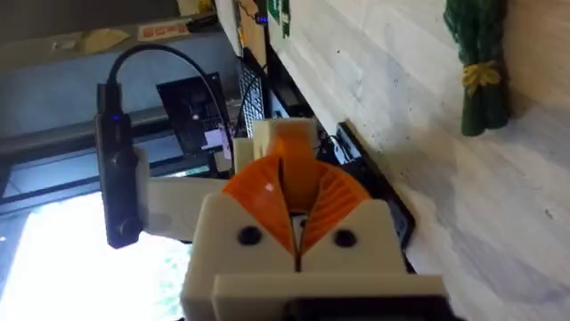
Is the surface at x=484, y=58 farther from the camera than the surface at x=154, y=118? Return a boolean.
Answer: False
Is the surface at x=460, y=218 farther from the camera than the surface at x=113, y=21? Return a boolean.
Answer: False
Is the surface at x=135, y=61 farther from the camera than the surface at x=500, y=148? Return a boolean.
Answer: True
